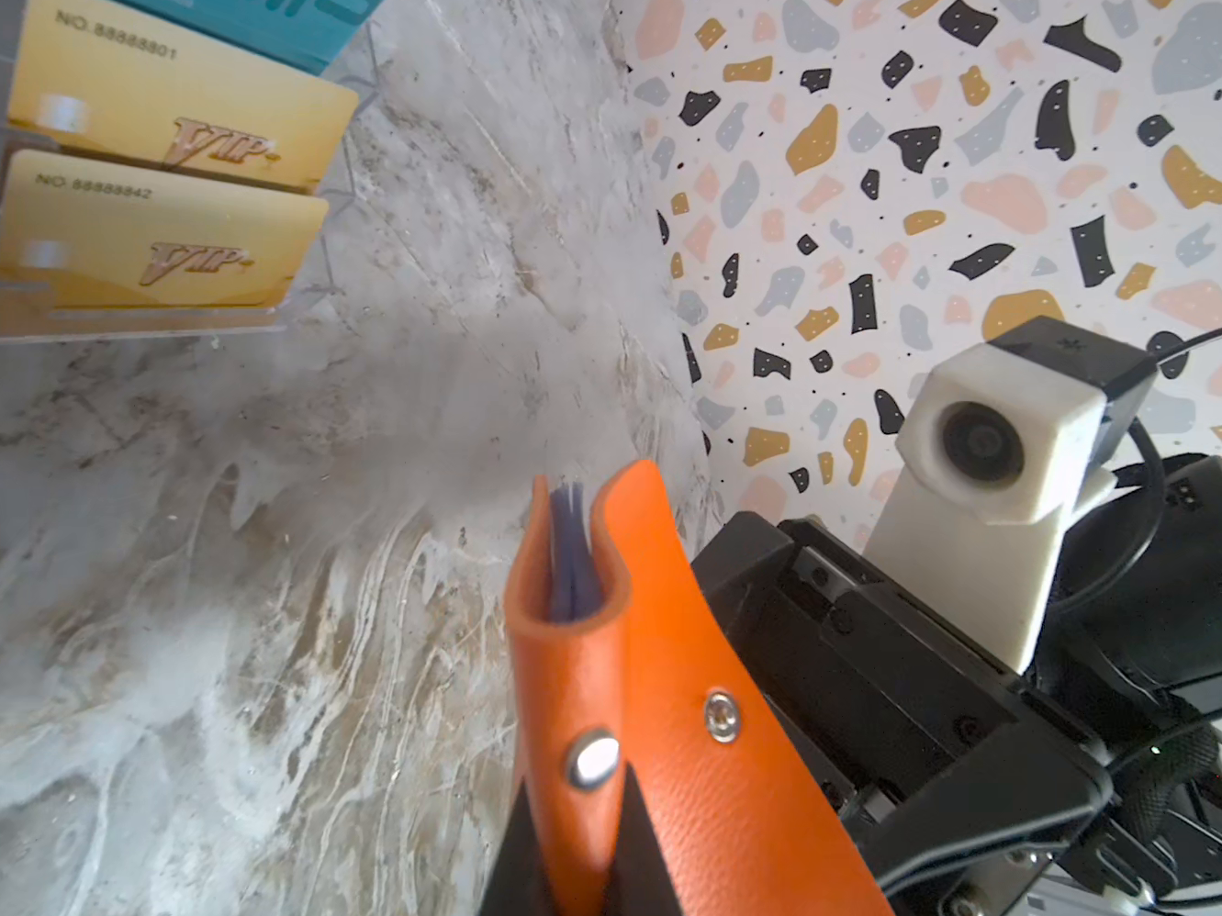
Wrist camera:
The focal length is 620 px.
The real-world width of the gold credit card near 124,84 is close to 3.6cm.
